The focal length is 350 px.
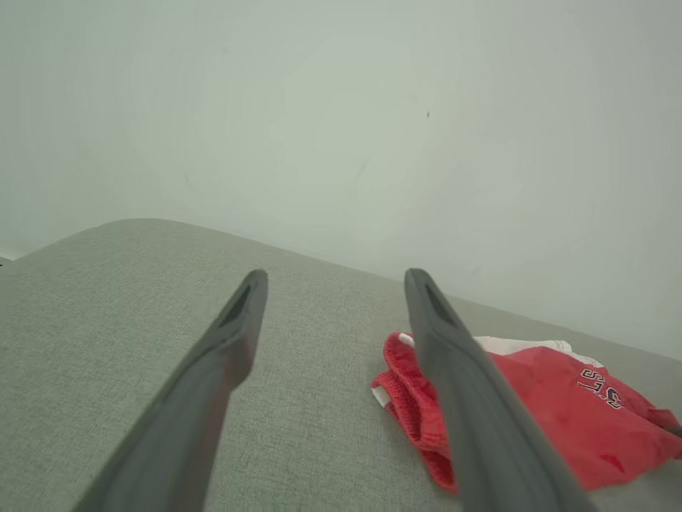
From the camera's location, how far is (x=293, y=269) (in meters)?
0.471

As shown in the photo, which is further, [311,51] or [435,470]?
[311,51]

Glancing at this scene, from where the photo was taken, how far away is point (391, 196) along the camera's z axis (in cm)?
66.4

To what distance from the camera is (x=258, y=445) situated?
0.230m

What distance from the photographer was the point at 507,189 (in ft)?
2.094

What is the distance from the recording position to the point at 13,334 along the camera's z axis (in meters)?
0.268

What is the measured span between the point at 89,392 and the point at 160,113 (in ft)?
1.879

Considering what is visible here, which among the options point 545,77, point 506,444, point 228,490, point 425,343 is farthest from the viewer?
point 545,77

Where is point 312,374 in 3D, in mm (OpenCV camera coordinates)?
(-24, 102, 294)

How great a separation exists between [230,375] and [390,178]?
613mm

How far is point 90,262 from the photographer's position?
0.386 meters

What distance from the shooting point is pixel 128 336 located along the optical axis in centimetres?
28.8

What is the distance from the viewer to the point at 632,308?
686mm

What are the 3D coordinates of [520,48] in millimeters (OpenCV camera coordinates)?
(287, -332, 561)

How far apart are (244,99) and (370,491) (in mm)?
627

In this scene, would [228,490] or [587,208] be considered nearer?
[228,490]

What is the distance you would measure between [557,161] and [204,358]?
2.306ft
